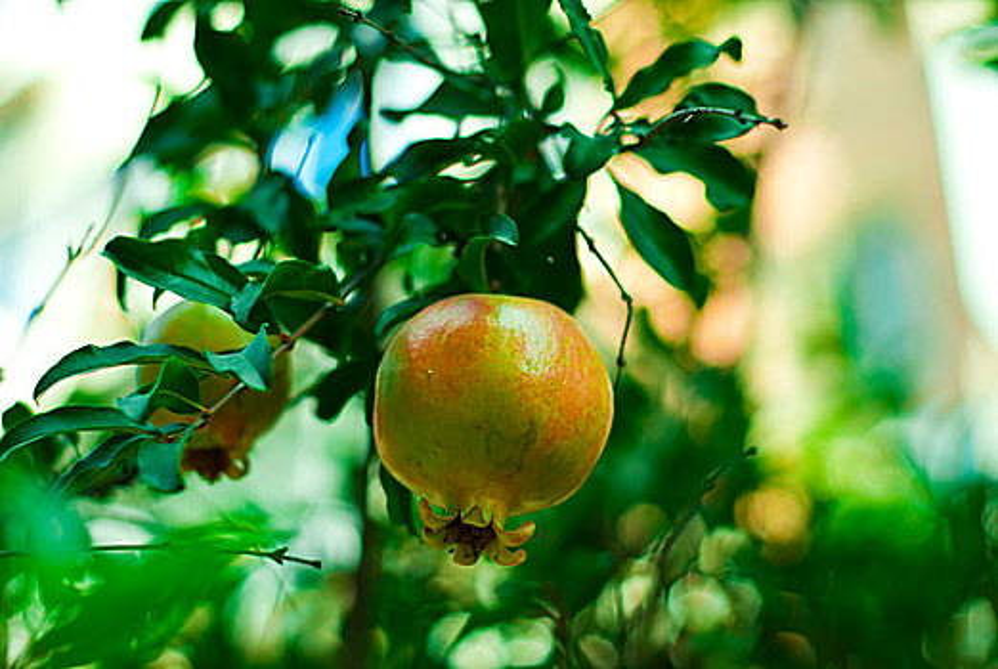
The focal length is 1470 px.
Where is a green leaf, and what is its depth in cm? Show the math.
Location: (113, 360)
Edges: (39, 379), (203, 356)
Size in the image = sqrt((203 - 39)**2 + (379 - 356)**2) = 166 px
Actual size ~ 5.6 cm
Depth = focal length * actual size / size in the image = 1470 * 5.6 / 166 = 49.6 cm
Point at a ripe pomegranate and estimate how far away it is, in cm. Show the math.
Location: (490, 417)
Edges: (465, 564), (511, 297)
Size in the image = sqrt((511 - 465)**2 + (564 - 297)**2) = 271 px
Actual size ~ 9.1 cm
Depth = focal length * actual size / size in the image = 1470 * 9.1 / 271 = 49.4 cm
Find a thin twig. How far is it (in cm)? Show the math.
Location: (622, 297)
Edges: (578, 224), (616, 388)
Size in the image = sqrt((616 - 578)**2 + (388 - 224)**2) = 168 px
Actual size ~ 6.6 cm
Depth = focal length * actual size / size in the image = 1470 * 6.6 / 168 = 57.8 cm
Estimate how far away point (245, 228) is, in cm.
62.1
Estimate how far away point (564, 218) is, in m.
0.56
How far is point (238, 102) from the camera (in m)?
0.65
